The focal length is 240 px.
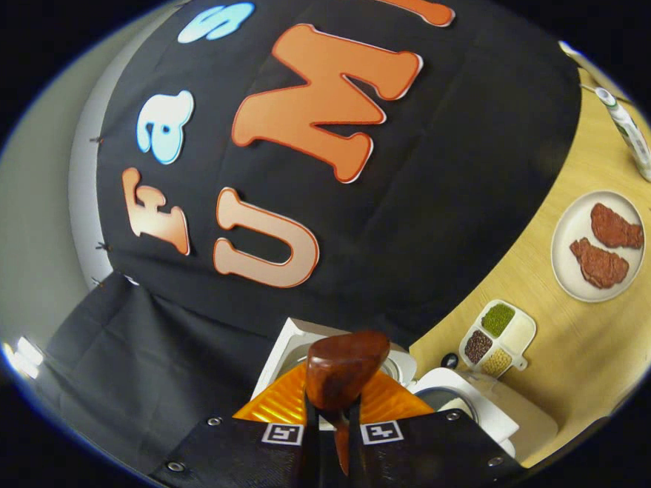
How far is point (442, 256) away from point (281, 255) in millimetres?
424

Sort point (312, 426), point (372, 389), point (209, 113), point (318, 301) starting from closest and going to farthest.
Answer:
point (312, 426) → point (372, 389) → point (209, 113) → point (318, 301)

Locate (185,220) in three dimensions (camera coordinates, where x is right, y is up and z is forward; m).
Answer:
(-0.401, 0.081, 0.595)

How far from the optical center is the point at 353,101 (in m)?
0.371

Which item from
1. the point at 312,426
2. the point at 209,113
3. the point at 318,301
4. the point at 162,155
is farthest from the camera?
the point at 318,301

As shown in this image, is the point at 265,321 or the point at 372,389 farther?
the point at 265,321

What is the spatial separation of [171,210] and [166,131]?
0.865ft

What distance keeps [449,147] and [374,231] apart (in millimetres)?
278

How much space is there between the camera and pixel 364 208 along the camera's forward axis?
51.7 centimetres

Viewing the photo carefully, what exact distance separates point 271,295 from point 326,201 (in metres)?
0.394

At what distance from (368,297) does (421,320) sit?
231 mm

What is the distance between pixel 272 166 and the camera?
19.17 inches

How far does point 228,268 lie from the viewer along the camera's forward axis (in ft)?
2.227

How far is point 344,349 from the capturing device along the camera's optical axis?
0.081 metres

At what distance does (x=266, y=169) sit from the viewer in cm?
49.2

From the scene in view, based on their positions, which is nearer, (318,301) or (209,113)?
(209,113)

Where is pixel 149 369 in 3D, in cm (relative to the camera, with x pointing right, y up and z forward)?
(-65.8, -51.8, 57.4)

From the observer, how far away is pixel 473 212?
1.534ft

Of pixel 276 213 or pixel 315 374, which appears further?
pixel 276 213

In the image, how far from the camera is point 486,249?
52.0cm

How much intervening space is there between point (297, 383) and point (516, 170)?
0.578 meters

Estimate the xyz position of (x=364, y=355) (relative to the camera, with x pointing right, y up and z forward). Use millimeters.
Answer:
(14, -46, 78)

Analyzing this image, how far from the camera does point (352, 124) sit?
40.5 centimetres
